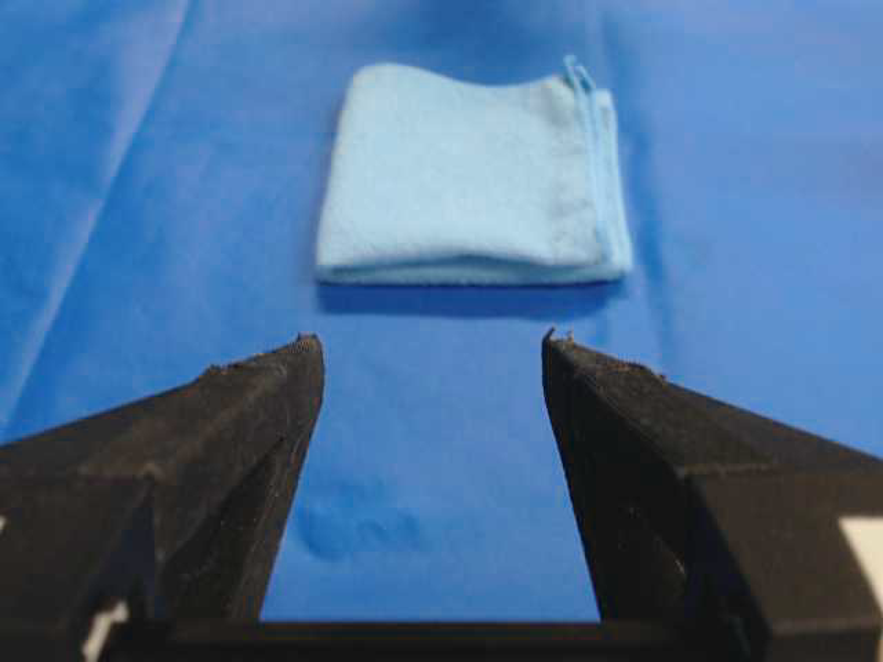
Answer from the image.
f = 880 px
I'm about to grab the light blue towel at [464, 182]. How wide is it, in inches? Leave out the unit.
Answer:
5.7
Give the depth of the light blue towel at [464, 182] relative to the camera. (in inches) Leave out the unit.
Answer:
17.2
